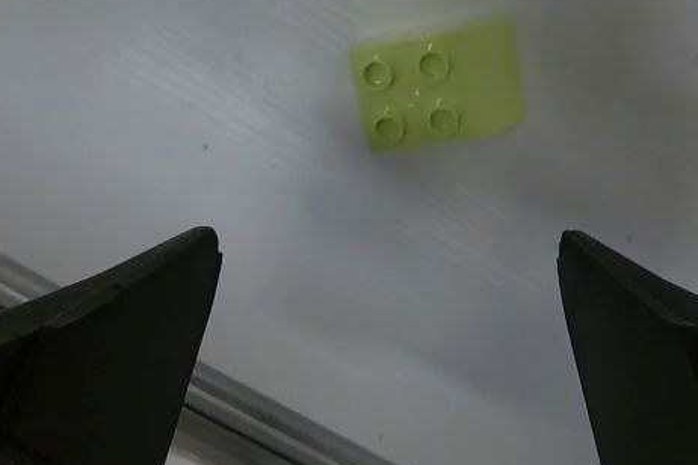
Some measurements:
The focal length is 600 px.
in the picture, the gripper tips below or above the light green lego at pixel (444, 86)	below
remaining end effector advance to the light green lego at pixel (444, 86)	49 millimetres
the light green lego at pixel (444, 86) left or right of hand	right
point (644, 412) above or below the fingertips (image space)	below
